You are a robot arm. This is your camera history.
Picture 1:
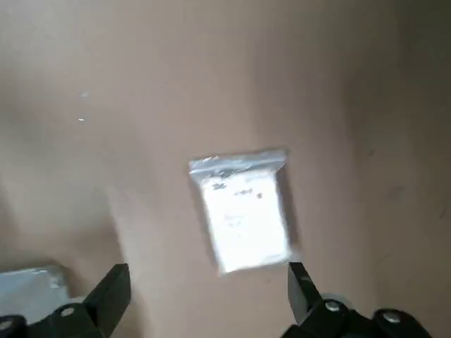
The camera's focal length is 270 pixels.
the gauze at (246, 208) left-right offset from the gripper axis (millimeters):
right 28
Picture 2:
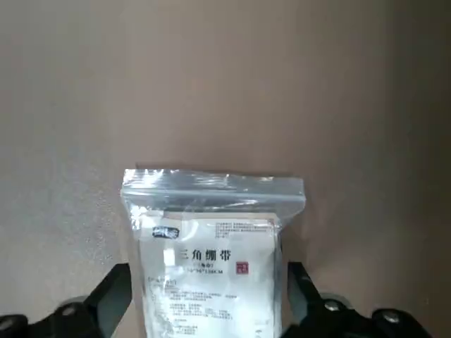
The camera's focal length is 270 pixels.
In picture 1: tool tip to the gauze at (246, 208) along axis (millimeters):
122
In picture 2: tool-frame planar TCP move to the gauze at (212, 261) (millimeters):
right 2, up 11
